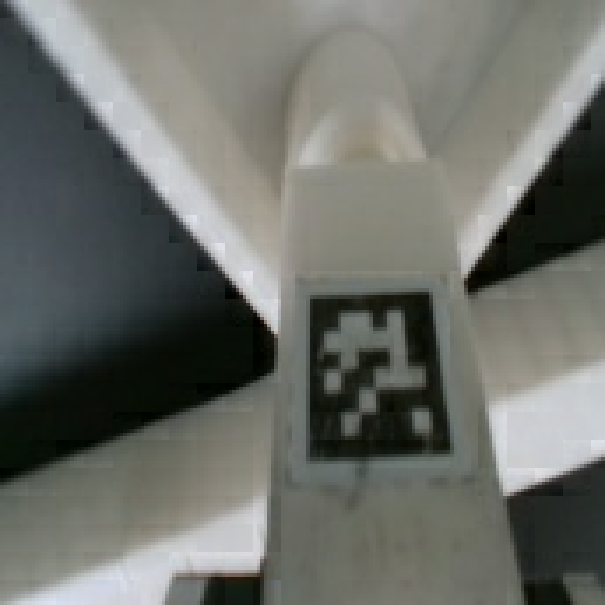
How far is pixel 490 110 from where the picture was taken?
0.144 metres

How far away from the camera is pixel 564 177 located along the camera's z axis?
0.518 feet

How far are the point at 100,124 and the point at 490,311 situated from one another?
0.360ft

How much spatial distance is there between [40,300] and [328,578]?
0.122 metres

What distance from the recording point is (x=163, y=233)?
0.511 feet

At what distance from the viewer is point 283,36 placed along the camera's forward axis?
13.9 centimetres

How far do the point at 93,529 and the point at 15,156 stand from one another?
59mm

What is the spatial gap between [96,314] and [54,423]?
26mm

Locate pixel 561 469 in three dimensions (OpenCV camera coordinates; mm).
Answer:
(72, 26, 149)

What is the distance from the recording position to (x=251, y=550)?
0.152m

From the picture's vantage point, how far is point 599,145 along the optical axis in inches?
6.11

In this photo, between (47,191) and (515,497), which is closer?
(47,191)

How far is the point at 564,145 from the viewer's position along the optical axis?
15.5cm

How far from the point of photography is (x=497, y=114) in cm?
14.2

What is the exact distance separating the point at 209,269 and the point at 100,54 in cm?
5.0

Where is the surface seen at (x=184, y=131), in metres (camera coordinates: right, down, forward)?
(-0.027, -0.022, 0.131)

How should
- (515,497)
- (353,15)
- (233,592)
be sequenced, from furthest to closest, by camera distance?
1. (515,497)
2. (353,15)
3. (233,592)

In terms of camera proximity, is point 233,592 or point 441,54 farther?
point 441,54

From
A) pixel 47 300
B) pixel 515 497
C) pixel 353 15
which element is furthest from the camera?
pixel 515 497

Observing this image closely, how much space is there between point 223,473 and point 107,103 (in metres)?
0.063

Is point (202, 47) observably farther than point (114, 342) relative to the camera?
No

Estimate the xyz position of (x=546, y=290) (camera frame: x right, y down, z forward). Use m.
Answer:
(0.071, -0.002, 0.158)

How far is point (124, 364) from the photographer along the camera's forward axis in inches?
6.61
